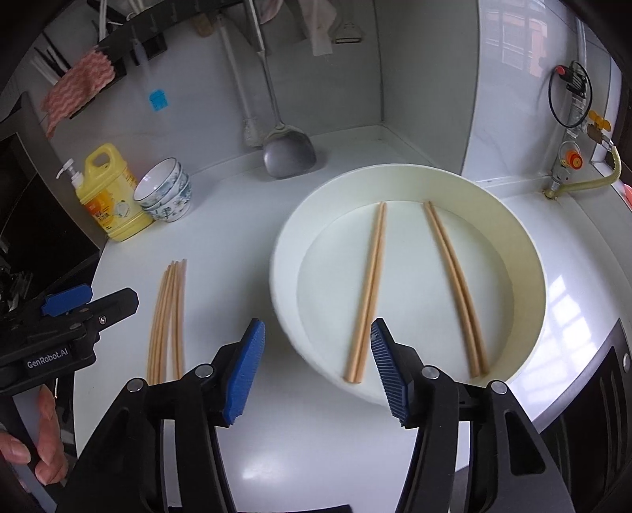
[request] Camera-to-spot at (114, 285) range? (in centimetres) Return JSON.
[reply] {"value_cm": 36.6}
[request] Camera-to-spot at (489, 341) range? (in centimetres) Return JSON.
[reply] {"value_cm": 19.9}
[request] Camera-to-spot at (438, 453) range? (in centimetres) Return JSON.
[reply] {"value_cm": 4.2}
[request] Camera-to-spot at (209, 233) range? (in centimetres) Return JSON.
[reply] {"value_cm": 39.1}
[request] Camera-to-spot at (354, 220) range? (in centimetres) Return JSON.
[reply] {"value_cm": 31.8}
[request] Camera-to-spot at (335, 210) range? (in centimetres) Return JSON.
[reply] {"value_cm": 31.4}
